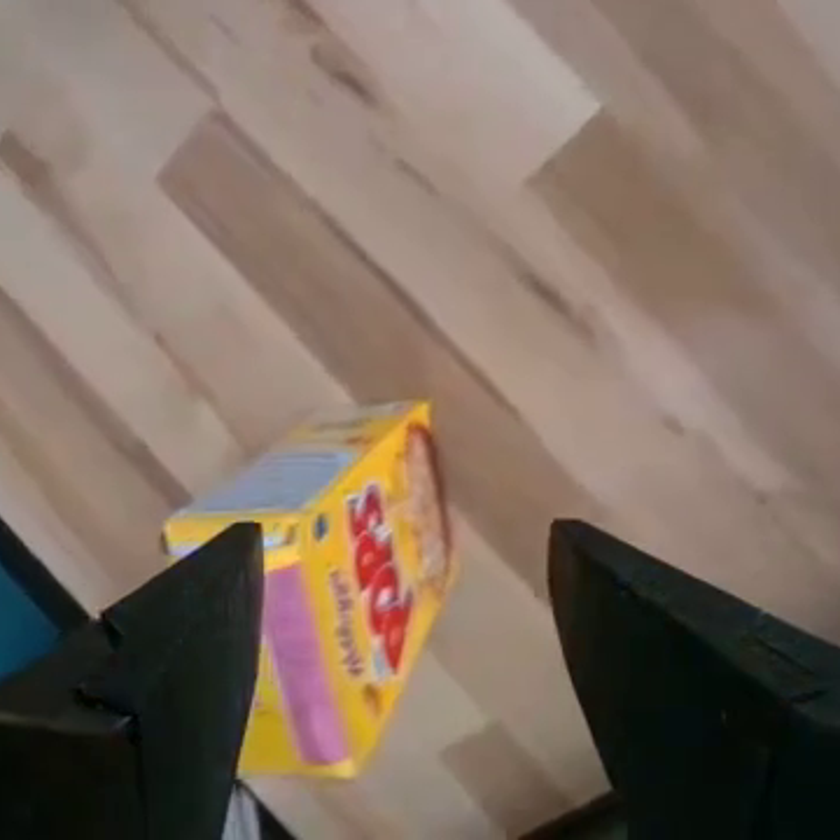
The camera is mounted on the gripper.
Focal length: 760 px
<question>Test item: indicate whether the yellow cereal box located at x=341, y=491 is located left or right of the gripper.
A: right
B: left</question>
<answer>B</answer>
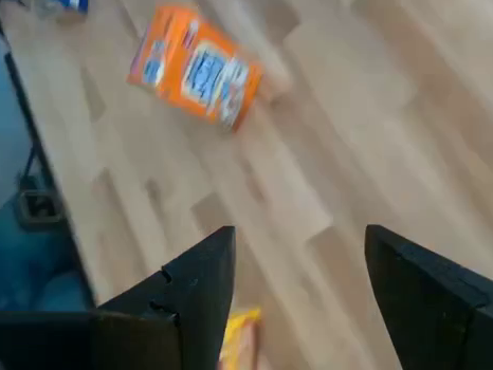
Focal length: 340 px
<question>Test item: indicate whether the orange box located at x=192, y=65 is located left or right of the gripper.
A: left
B: right</question>
<answer>A</answer>
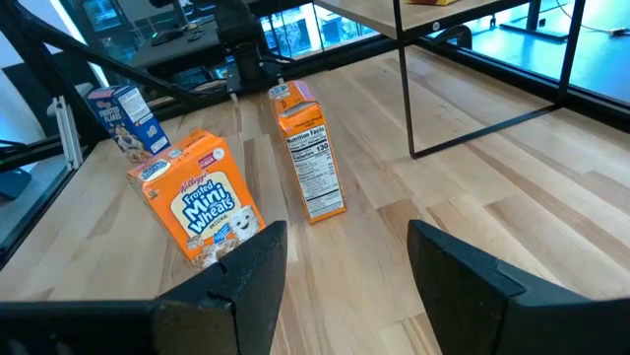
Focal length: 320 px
<question>Test item: indicate whether the orange box located at x=296, y=106 is located left or right of the gripper.
A: right
B: left</question>
<answer>B</answer>
